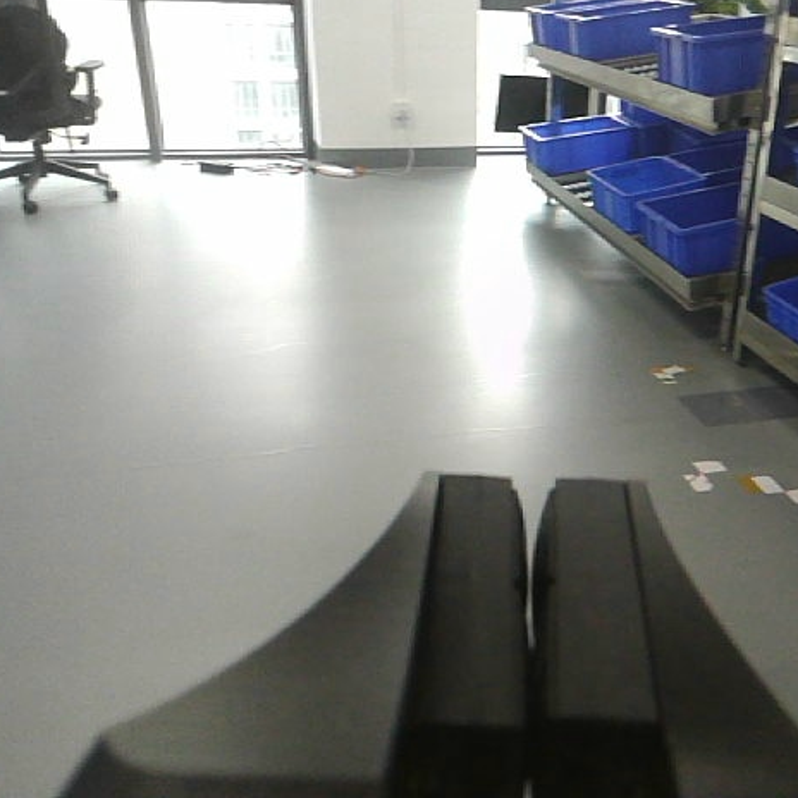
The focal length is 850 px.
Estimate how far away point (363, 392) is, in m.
2.270
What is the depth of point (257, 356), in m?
2.453
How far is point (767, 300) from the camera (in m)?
2.302
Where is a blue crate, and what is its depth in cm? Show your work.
Pixel: (618, 203)
Edges: (594, 205), (703, 181)
Span in the image = sqrt((703 - 594)^2 + (205 - 181)^2) = 112 px
Physical span ≈ 41.1 cm
Distance from the camera = focal length * physical span / span in the image = 850 * 41.1 / 112 = 311.9 cm
